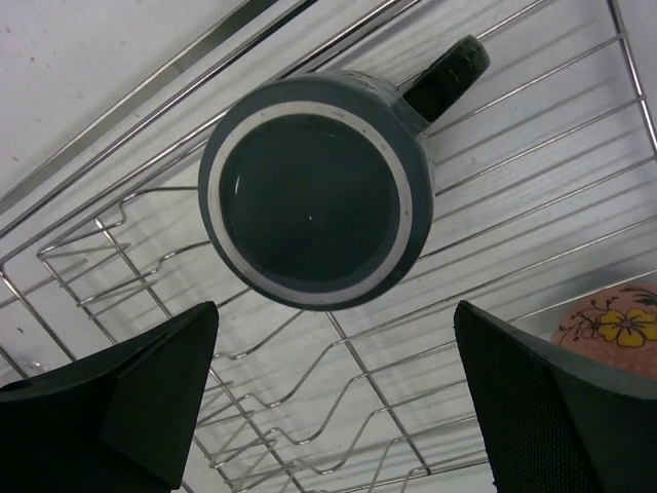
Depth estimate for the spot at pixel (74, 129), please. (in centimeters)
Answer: 26.5 cm
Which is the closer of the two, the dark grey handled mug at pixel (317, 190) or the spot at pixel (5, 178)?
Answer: The dark grey handled mug at pixel (317, 190)
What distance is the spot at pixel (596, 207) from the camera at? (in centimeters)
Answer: 22.7 cm
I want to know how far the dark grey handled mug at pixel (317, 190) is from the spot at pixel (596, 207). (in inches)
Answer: 7.1 in
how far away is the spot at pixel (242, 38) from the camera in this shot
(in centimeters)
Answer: 22.4 cm
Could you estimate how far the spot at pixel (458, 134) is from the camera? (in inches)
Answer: 8.9 in
